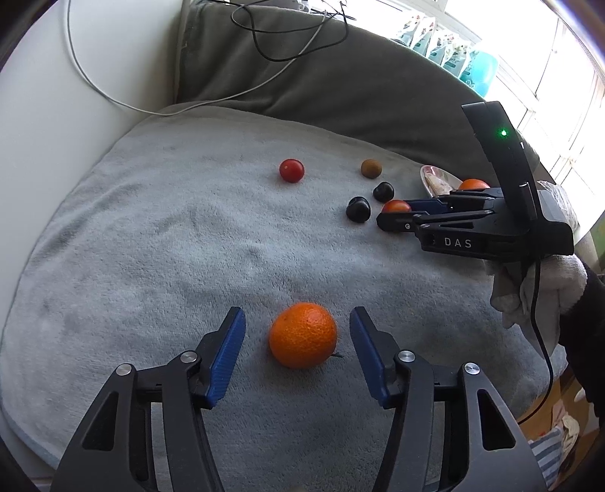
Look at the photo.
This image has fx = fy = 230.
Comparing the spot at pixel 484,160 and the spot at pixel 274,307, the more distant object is the spot at pixel 484,160.
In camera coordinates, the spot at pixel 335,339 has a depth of 11.5 centimetres.
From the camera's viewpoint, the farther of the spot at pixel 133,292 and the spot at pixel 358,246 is the spot at pixel 358,246.
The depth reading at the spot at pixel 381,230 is 21.7 centimetres.
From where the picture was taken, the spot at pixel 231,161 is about 22.7 centimetres away.
